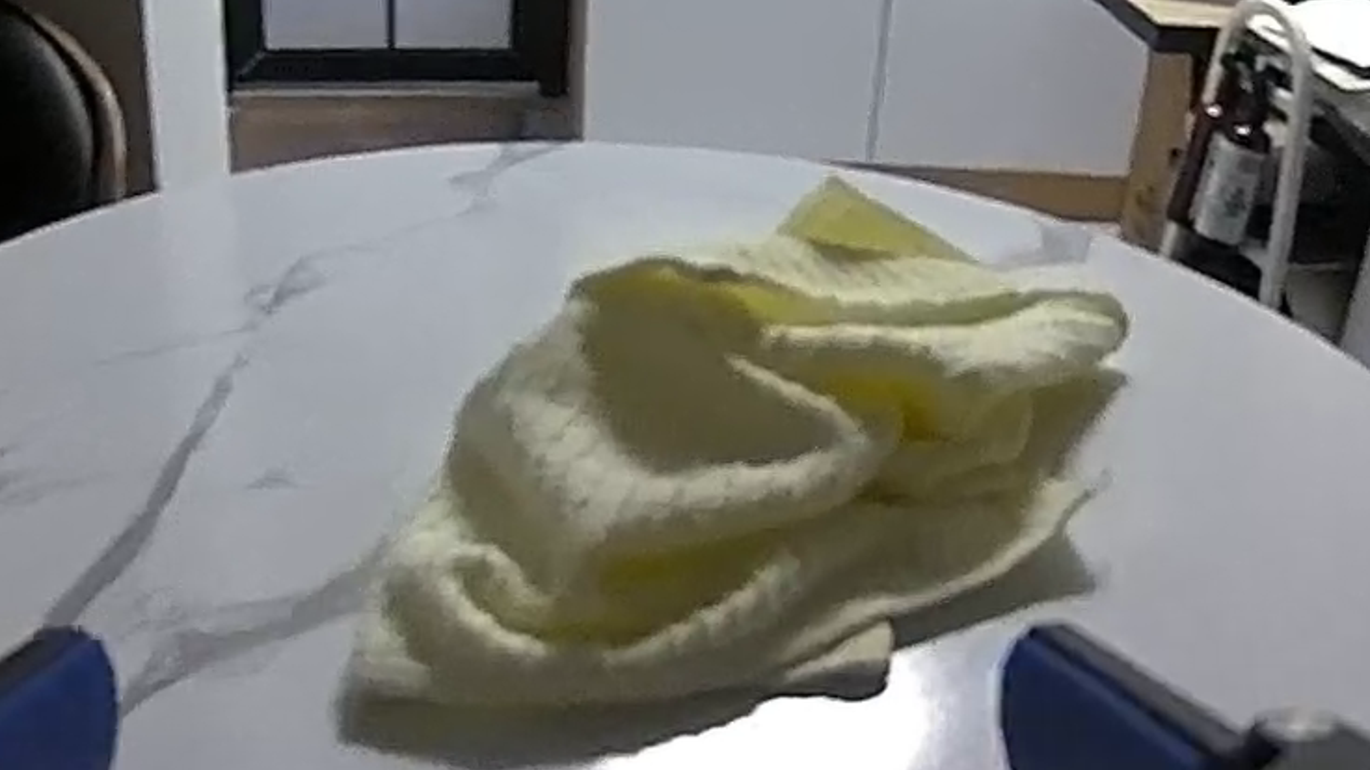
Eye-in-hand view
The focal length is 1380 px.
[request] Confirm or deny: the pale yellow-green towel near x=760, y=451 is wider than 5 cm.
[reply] Yep
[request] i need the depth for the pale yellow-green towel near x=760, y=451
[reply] Approx. 13 in
